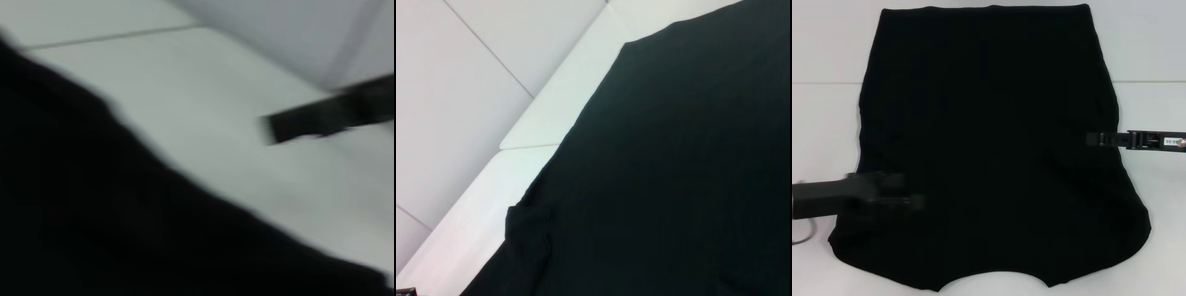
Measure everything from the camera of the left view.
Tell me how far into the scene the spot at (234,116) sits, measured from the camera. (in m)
0.728 meters
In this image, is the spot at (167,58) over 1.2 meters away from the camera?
No
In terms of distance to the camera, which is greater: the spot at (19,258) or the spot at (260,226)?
The spot at (260,226)
